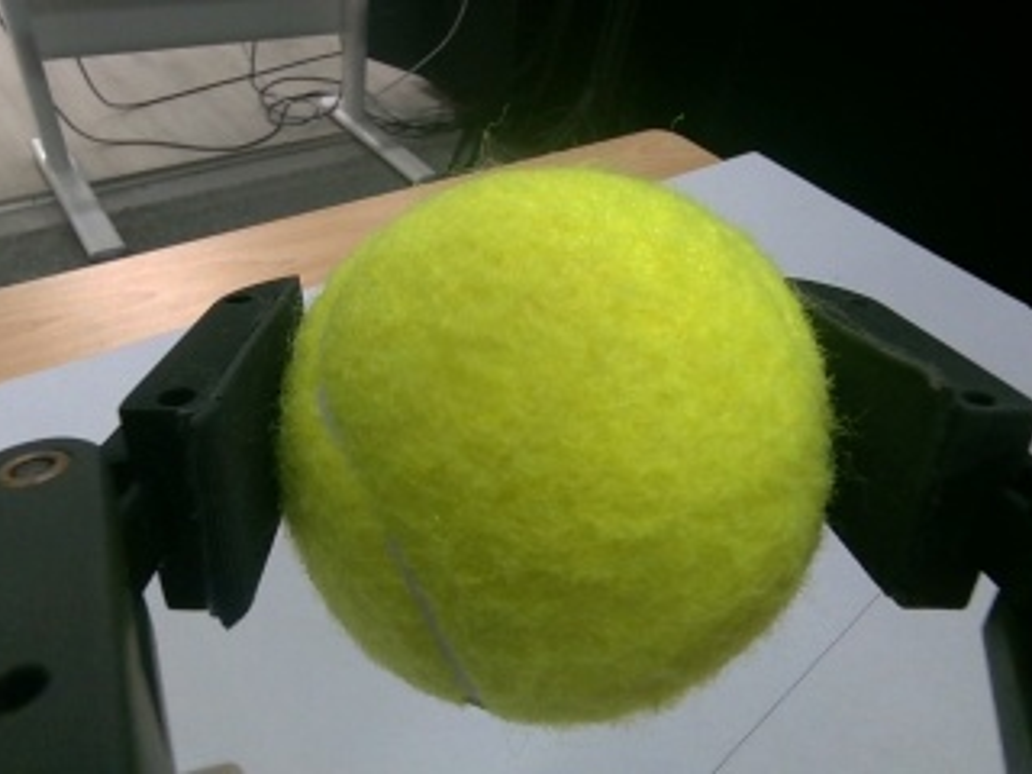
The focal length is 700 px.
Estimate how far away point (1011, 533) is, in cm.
7.5
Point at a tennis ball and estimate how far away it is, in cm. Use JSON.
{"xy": [553, 443], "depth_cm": 7.2}
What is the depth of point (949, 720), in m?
0.265
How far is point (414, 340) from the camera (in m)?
0.077
